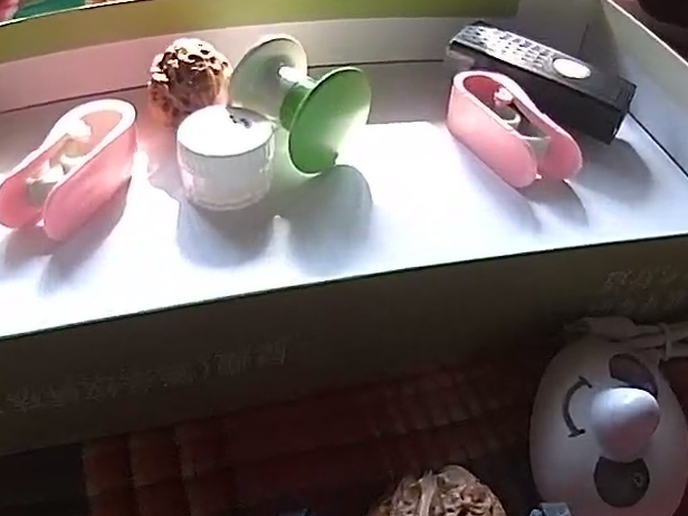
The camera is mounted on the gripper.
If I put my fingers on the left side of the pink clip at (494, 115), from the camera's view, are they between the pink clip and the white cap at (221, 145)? yes
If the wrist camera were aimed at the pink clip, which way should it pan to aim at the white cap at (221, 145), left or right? left
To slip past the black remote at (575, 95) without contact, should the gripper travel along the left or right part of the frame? left
